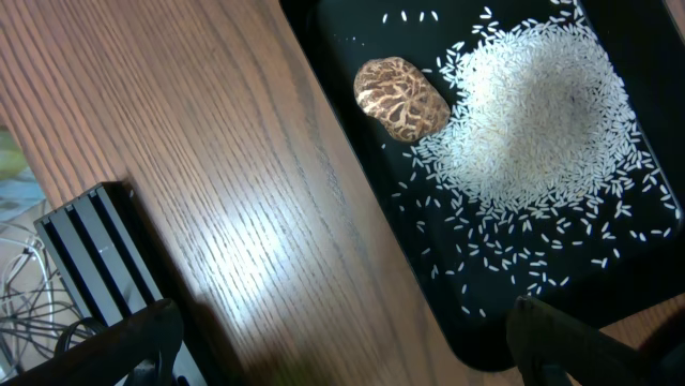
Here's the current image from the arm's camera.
Operator: Looking at this wrist-camera photo, should the end effector go up or down to be pointed right at the shallow black rectangular tray at 344,35? Tell me briefly.
Robot: Shift up.
Operator: How far should the end effector advance along its axis to be level with the shallow black rectangular tray at 344,35? A rough figure will do. Tell me briefly.
Robot: I'd say 190 millimetres.
